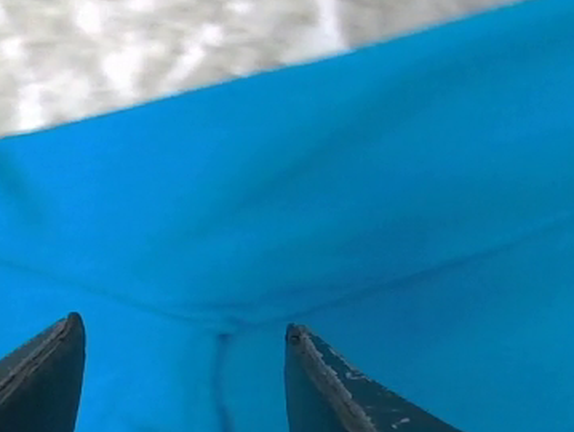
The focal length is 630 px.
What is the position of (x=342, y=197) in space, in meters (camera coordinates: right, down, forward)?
(0.021, -0.007, 0.246)

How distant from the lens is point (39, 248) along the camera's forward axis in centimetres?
23.7

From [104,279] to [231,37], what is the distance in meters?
0.11

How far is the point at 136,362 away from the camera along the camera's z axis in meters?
0.24

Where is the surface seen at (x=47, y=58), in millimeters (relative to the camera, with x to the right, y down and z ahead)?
(-95, -63, 243)

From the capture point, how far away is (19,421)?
94 millimetres

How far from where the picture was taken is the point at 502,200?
249 mm

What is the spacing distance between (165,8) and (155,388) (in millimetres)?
149

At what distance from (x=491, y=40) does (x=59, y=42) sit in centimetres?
16.5

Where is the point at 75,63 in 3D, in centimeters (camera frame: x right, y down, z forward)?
(-8.3, -6.0, 24.3)

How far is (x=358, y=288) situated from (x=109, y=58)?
0.13 m

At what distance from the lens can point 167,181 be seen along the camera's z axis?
242 millimetres

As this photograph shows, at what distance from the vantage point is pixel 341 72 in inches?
9.68

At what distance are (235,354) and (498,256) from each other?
108 millimetres

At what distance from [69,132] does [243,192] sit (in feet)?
0.24

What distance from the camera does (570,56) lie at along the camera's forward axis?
0.25 meters

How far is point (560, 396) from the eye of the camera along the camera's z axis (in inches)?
9.94

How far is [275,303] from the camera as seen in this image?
0.24 meters
